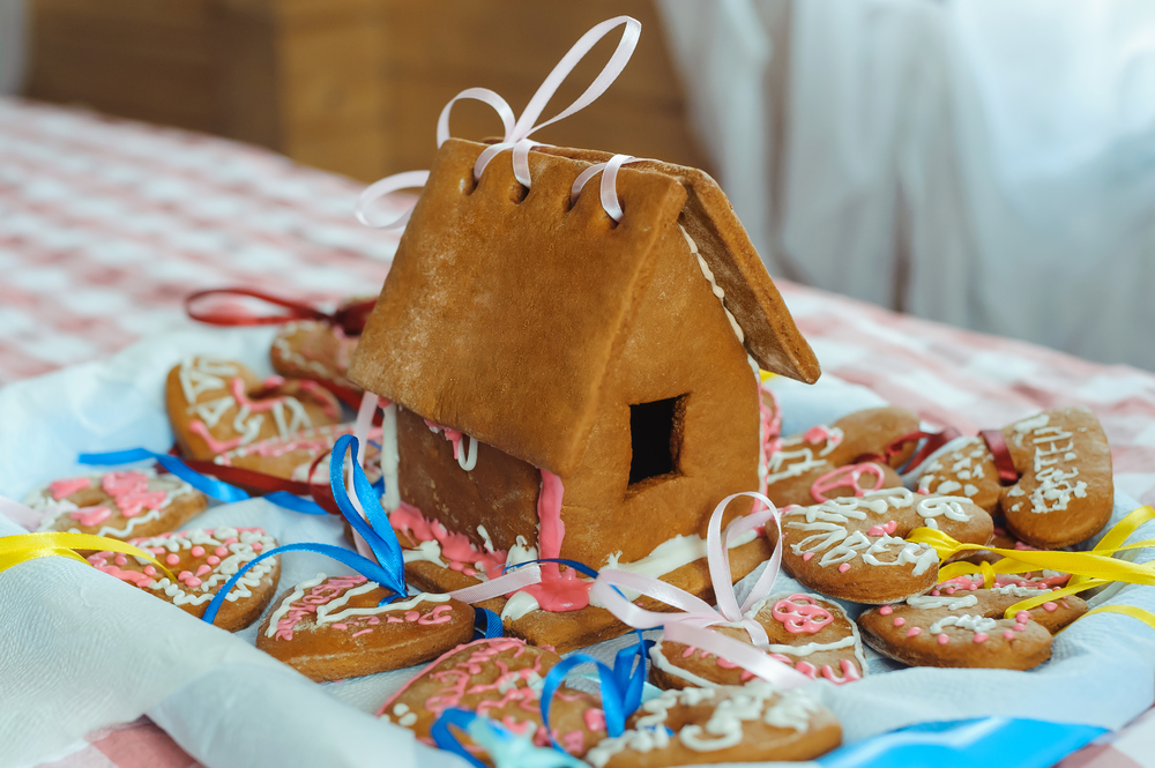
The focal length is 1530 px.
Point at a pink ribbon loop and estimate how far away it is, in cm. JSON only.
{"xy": [520, 125], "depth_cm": 53.2}
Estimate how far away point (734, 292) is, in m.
0.510
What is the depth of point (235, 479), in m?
0.612
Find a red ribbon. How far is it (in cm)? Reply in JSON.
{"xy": [296, 311], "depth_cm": 74.1}
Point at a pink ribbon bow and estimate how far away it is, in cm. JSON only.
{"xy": [701, 609], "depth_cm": 49.7}
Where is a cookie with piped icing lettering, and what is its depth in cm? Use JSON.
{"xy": [498, 693], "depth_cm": 46.1}
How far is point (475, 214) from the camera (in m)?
0.529
